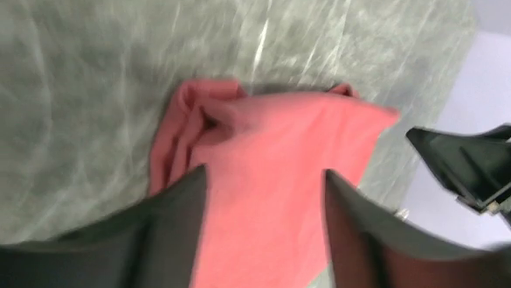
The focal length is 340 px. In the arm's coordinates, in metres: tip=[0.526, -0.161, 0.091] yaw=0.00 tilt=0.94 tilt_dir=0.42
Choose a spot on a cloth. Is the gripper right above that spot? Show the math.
Cloth: pixel (265, 147)
Spot straight below the gripper: (173, 126)
Offset right in the image ≈ 0.045 m
Offset up in the image ≈ -0.026 m
Image right, in the arm's axes = (cos(yaw), sin(yaw)) = (cos(0.00), sin(0.00)) = (1.000, 0.000)
Image up, in the arm's axes = (-sin(yaw), cos(yaw)) = (0.000, 1.000)
Move = offset right × image right + offset up × image up = 0.045 × (1.000, 0.000) + (-0.026) × (0.000, 1.000) = (0.045, -0.026) m
Goal = tip + move = (0.526, -0.161) + (0.045, -0.026) = (0.571, -0.187) m
Length of the move = √(0.045² + (-0.026)²) = 0.052 m
Lined up (within 0.02 m)? 0.052 ≥ 0.02, so no
